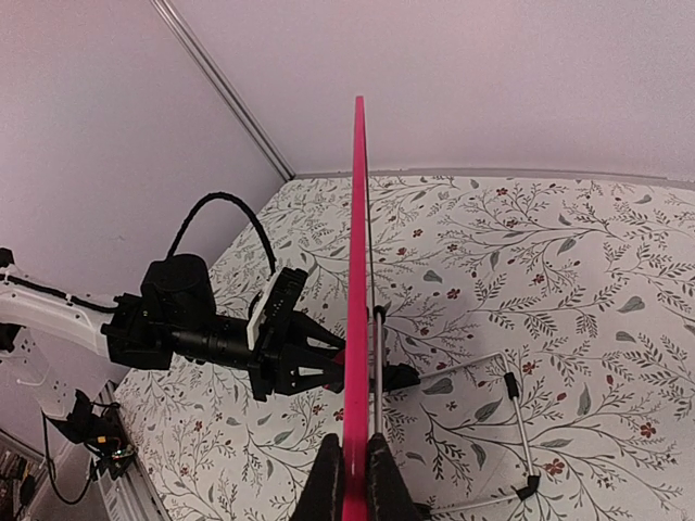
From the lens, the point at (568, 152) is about 46.7 cm away.
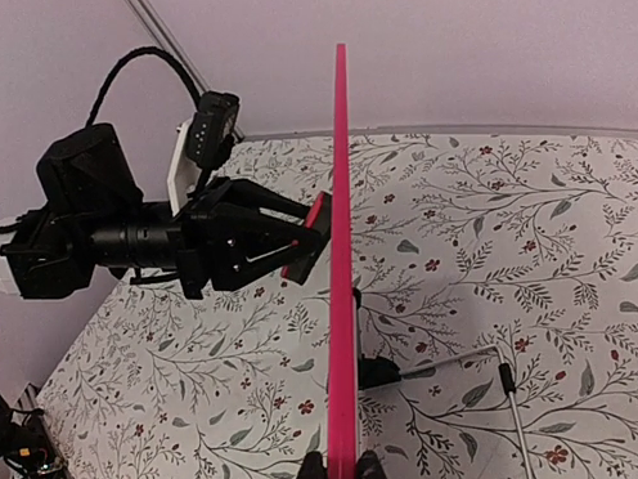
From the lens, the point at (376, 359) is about 40.8 cm away.
